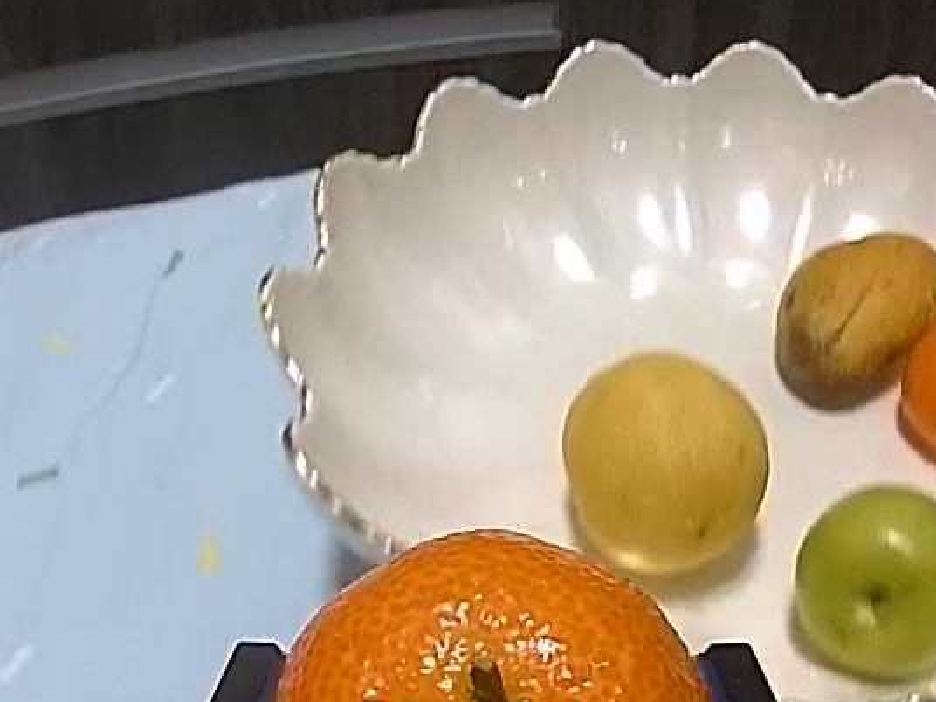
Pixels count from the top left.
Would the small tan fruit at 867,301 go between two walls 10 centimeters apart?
Yes
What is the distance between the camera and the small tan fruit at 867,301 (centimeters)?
Around 33.3 centimeters
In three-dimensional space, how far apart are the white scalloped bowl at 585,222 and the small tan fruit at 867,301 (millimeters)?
Around 110 millimeters
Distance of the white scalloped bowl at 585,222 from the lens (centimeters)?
Around 39.2 centimeters
